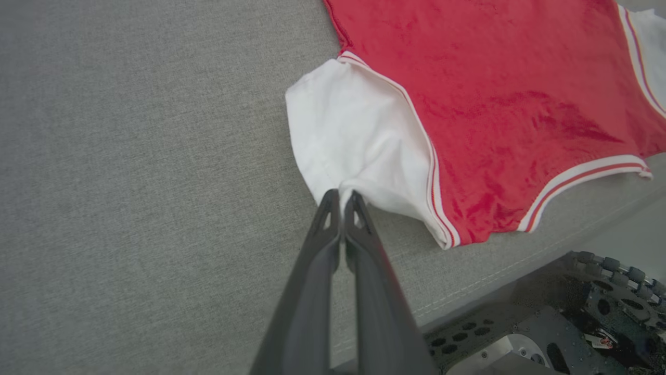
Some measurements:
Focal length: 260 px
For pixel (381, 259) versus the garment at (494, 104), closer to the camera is pixel (381, 259).
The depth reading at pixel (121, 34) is 18.8 centimetres.
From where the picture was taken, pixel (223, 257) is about 16.3 centimetres away.
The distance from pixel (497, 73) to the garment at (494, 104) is 3.0 centimetres.
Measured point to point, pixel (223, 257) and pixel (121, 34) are 18.9 centimetres apart.
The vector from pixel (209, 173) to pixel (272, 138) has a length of 4.8 centimetres.
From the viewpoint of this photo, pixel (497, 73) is 21.0 centimetres away.
